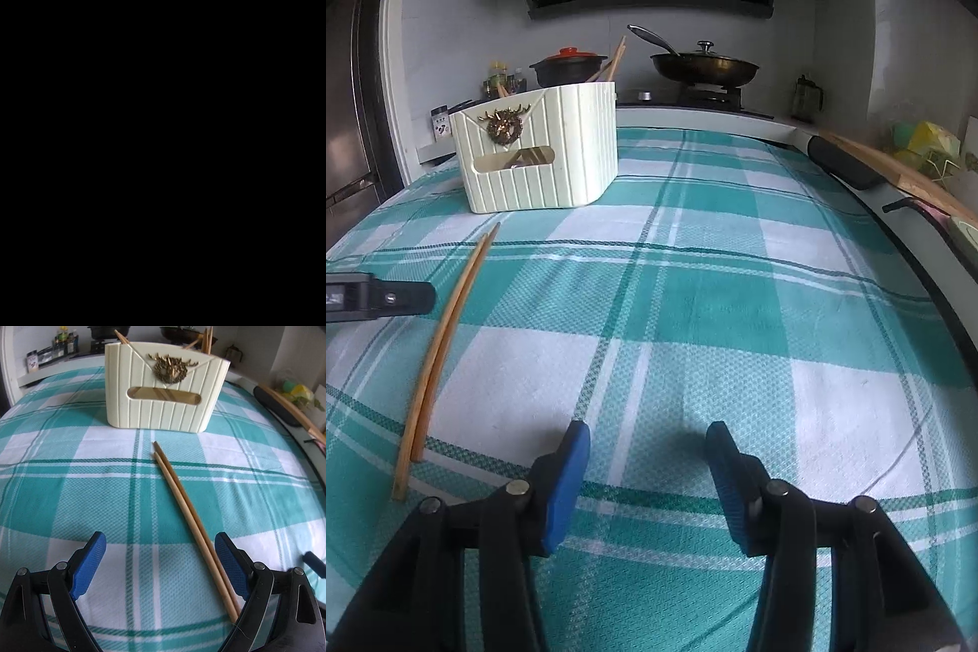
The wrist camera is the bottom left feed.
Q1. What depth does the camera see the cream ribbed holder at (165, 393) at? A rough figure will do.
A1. Approx. 17 cm

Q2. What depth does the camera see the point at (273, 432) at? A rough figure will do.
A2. Approx. 31 cm

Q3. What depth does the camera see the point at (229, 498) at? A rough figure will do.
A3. Approx. 17 cm

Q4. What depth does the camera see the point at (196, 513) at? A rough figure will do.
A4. Approx. 15 cm

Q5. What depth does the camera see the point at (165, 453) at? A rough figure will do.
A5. Approx. 19 cm

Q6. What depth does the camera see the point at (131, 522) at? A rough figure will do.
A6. Approx. 13 cm

